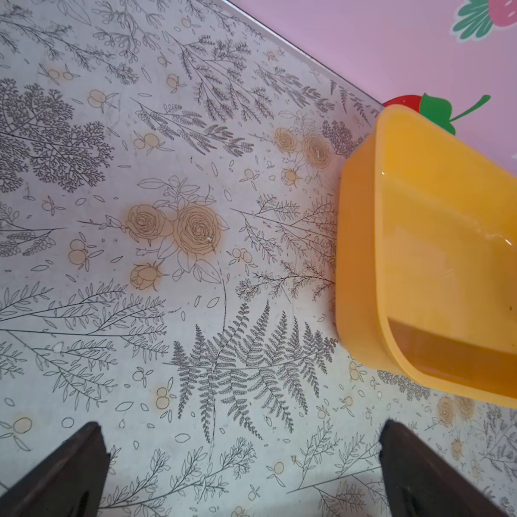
sideways offset of the yellow bin at (465, 309) from fingertips	right by 271 millimeters
remaining stroke from the fingertips to the yellow bin at (465, 309)	235 millimeters
